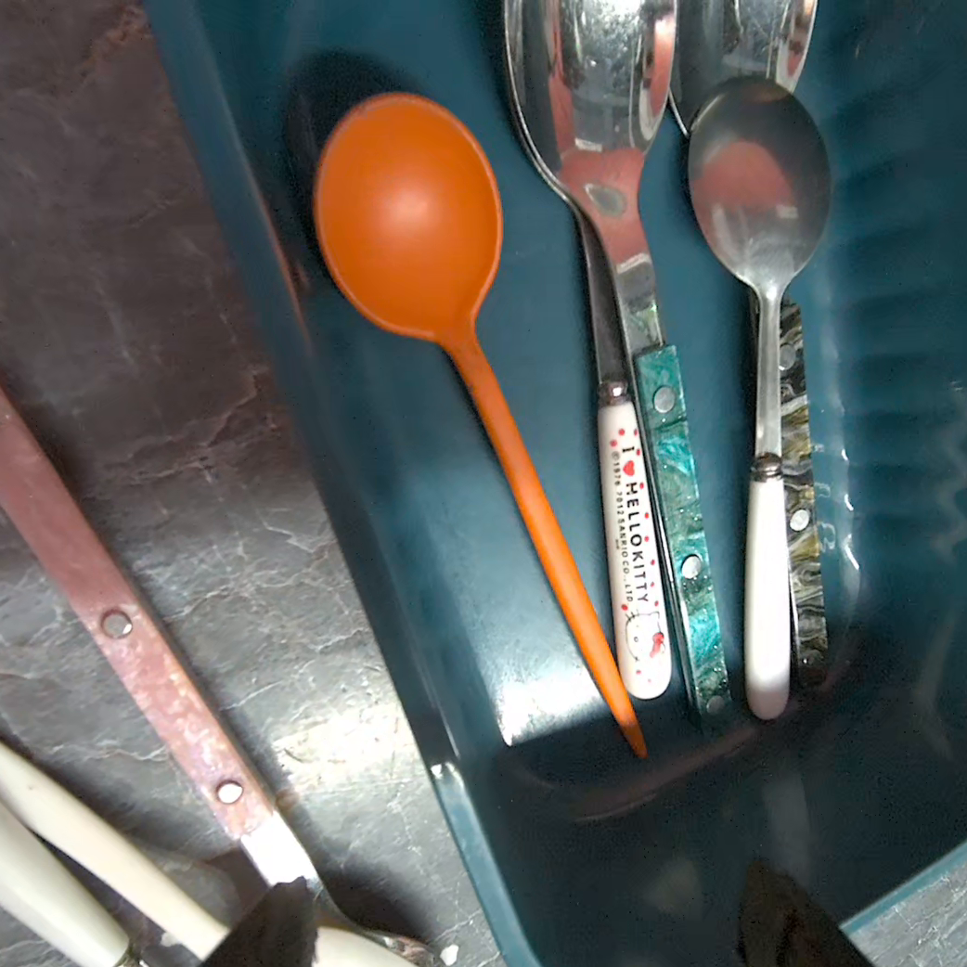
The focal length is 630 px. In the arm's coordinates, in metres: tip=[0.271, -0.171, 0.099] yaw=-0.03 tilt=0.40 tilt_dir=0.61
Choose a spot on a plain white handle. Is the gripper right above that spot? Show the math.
Plain white handle: pixel (767, 384)
Spot straight below the gripper: (494, 820)
Error right in the image ≈ 0.094 m
Error up in the image ≈ 0.073 m
Image right, in the arm's axes = (cos(yaw), sin(yaw)) = (cos(-0.03), sin(-0.03)) = (1.000, -0.030)
Image up, in the arm's axes = (-sin(yaw), cos(yaw)) = (0.030, 1.000)
Move = error right * image right + error up * image up = 0.094 * (1.000, -0.030) + 0.073 * (0.030, 1.000) = (0.096, 0.070) m
Goal = tip + move = (0.271, -0.171) + (0.096, 0.070) = (0.367, -0.101) m
Distance to move = sqrt(0.096^2 + 0.070^2) = 0.119 m
Lined up (within 0.02 m)? 0.119 >= 0.02, so no
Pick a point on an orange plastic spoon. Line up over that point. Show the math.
Orange plastic spoon: pixel (419, 223)
Spot straight below the gripper: (494, 820)
Error right in the image ≈ -0.001 m
Error up in the image ≈ 0.105 m
Image right, in the arm's axes = (cos(yaw), sin(yaw)) = (cos(-0.03), sin(-0.03)) = (1.000, -0.030)
Image up, in the arm's axes = (-sin(yaw), cos(yaw)) = (0.030, 1.000)
Move = error right * image right + error up * image up = -0.001 * (1.000, -0.030) + 0.105 * (0.030, 1.000) = (0.002, 0.105) m
Goal = tip + move = (0.271, -0.171) + (0.002, 0.105) = (0.273, -0.066) m
Distance to move = sqrt(0.002^2 + 0.105^2) = 0.105 m
Lined up already (within 0.02 m)? 0.105 >= 0.02, so no
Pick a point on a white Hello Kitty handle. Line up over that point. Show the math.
White Hello Kitty handle: pixel (636, 541)
Spot straight below the gripper: (494, 820)
Error right in the image ≈ 0.056 m
Error up in the image ≈ 0.034 m
Image right, in the arm's axes = (cos(yaw), sin(yaw)) = (cos(-0.03), sin(-0.03)) = (1.000, -0.030)
Image up, in the arm's axes = (-sin(yaw), cos(yaw)) = (0.030, 1.000)
Move = error right * image right + error up * image up = 0.056 * (1.000, -0.030) + 0.034 * (0.030, 1.000) = (0.057, 0.032) m
Goal = tip + move = (0.271, -0.171) + (0.057, 0.032) = (0.328, -0.139) m
Distance to move = sqrt(0.057^2 + 0.032^2) = 0.065 m
Lined up already (within 0.02 m)? 0.065 >= 0.02, so no
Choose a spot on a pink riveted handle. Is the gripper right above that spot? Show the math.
Pink riveted handle: pixel (100, 597)
Spot straight below the gripper: (494, 820)
Error right in the image ≈ -0.072 m
Error up in the image ≈ 0.032 m
Image right, in the arm's axes = (cos(yaw), sin(yaw)) = (cos(-0.03), sin(-0.03)) = (1.000, -0.030)
Image up, in the arm's axes = (-sin(yaw), cos(yaw)) = (0.030, 1.000)
Move = error right * image right + error up * image up = -0.072 * (1.000, -0.030) + 0.032 * (0.030, 1.000) = (-0.071, 0.034) m
Goal = tip + move = (0.271, -0.171) + (-0.071, 0.034) = (0.200, -0.137) m
Distance to move = sqrt((-0.071)^2 + 0.034^2) = 0.079 m
Lined up (within 0.02 m)? 0.079 >= 0.02, so no
